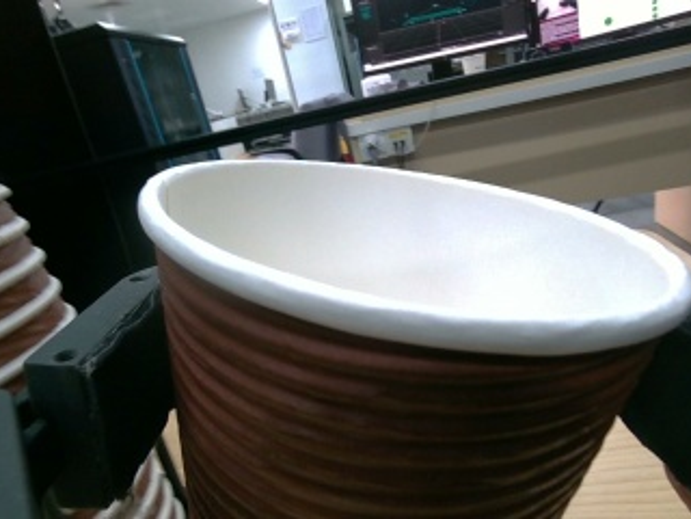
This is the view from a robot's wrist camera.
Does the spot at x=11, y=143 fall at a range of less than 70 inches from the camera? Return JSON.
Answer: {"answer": true}
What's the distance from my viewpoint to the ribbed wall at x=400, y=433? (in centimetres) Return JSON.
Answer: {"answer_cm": 5.0}
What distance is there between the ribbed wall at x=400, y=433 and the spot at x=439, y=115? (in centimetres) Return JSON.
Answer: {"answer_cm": 147.7}
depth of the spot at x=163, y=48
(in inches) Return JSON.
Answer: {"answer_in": 64.3}
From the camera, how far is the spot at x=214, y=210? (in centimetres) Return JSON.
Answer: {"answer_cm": 9.0}
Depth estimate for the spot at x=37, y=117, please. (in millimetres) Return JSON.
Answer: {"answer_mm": 1265}
